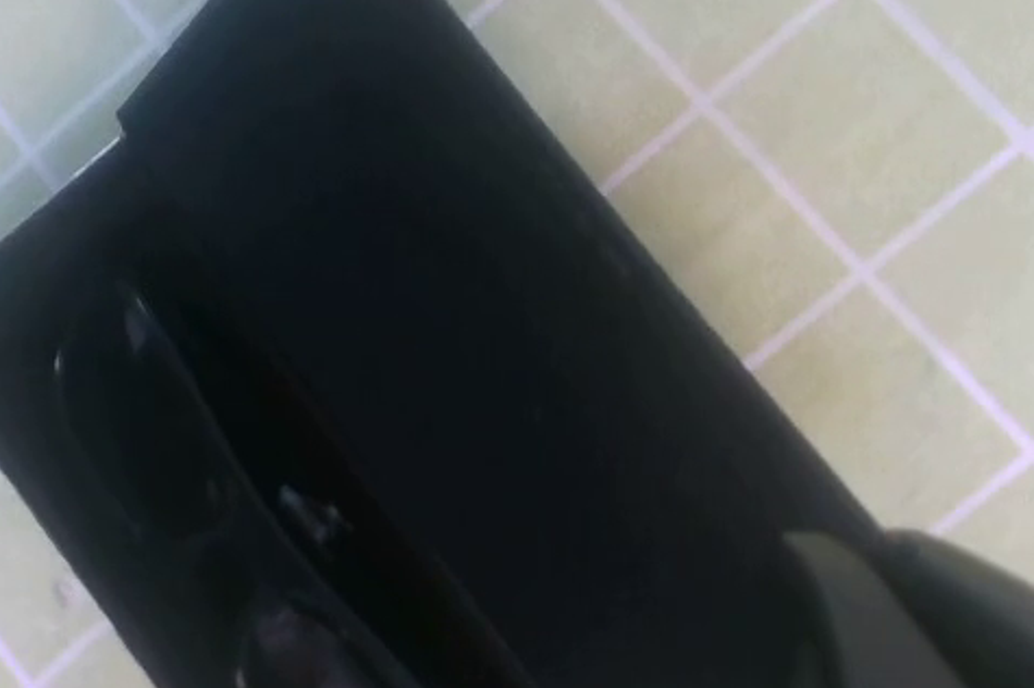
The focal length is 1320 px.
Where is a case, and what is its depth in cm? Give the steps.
Location: (473, 351)
Opposite edges: (127, 644), (628, 236)
Apparent size = √((628 - 127)² + (644 - 236)²) = 646 px
Physical size ≈ 13.0 cm
Depth = focal length × physical size / apparent size = 1320 × 13.0 / 646 = 26.6 cm
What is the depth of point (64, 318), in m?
0.277
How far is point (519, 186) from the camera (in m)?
0.236
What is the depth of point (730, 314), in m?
0.290
